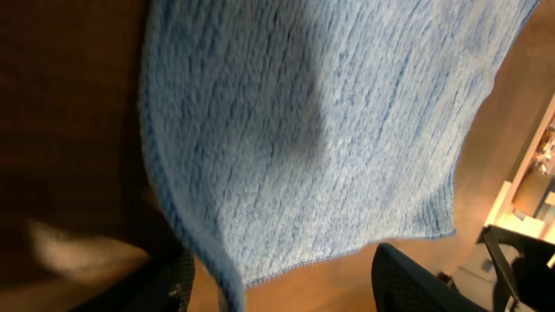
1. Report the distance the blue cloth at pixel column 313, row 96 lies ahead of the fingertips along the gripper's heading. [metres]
0.041 m
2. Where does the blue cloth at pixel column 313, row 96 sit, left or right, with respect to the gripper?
right
